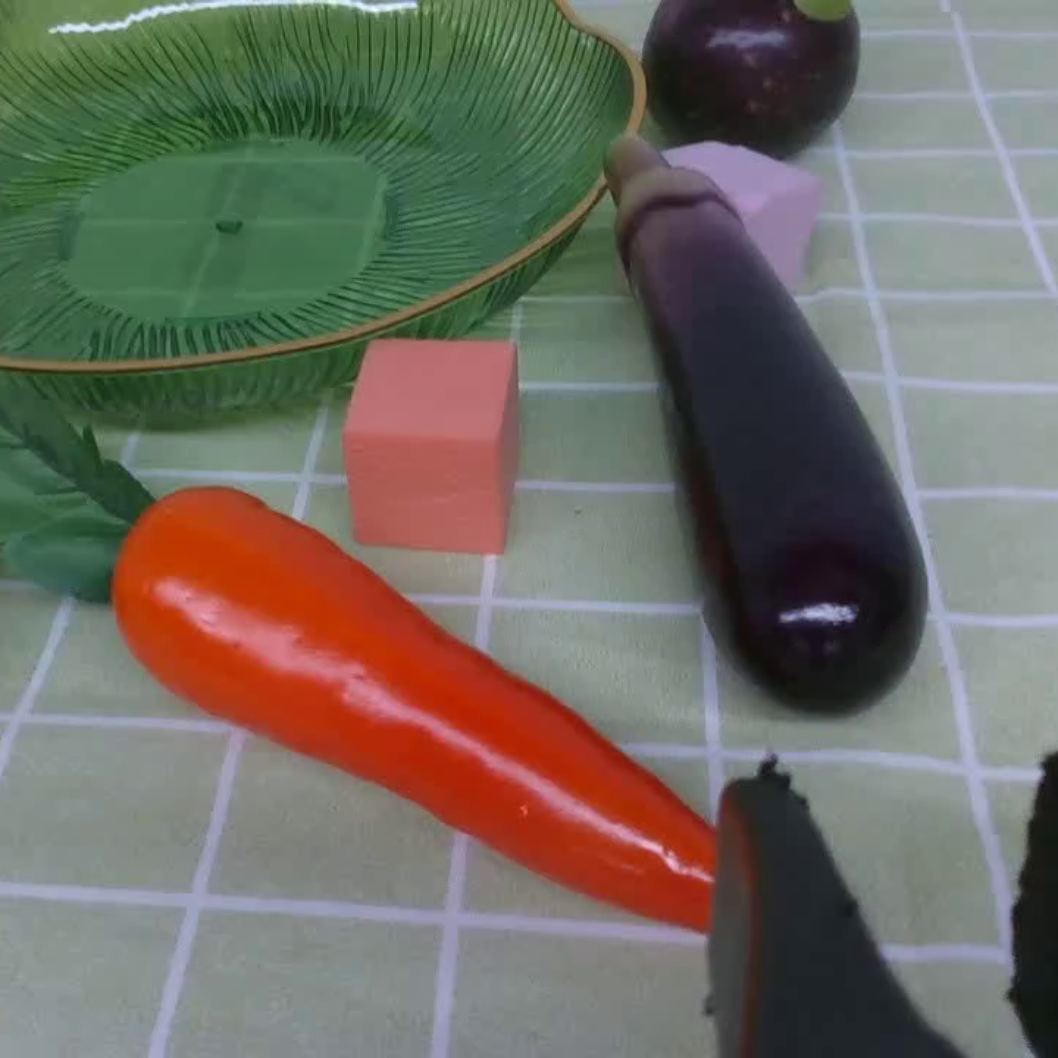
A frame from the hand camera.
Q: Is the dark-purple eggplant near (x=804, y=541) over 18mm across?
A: yes
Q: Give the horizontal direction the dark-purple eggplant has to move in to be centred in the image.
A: left
